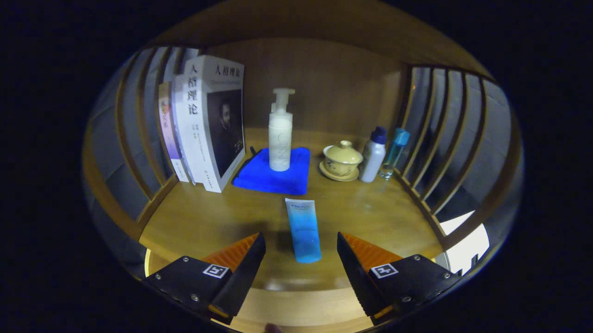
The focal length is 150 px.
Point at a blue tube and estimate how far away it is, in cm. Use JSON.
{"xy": [303, 230], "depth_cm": 17.3}
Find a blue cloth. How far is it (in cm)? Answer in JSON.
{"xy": [273, 178], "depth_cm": 27.5}
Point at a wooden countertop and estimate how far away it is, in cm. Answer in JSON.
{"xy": [199, 217], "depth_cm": 19.7}
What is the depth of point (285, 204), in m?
0.247
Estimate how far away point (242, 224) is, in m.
0.203
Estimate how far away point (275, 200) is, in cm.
25.2
